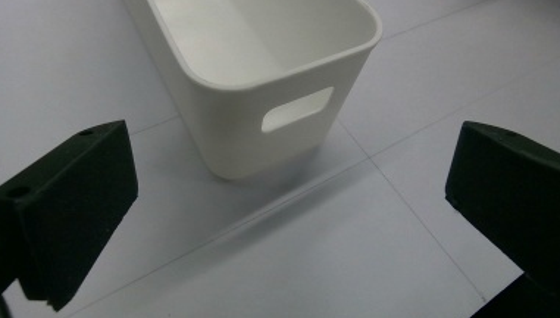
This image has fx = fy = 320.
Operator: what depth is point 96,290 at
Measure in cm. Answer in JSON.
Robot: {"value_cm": 16.5}
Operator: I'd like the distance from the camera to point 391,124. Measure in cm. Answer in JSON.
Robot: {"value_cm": 24.5}
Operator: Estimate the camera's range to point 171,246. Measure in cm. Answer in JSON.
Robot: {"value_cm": 18.0}
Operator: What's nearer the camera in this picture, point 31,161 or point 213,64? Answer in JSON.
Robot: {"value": "point 31,161"}
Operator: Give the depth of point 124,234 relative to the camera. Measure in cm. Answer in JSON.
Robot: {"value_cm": 18.1}
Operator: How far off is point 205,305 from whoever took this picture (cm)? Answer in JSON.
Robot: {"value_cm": 16.7}
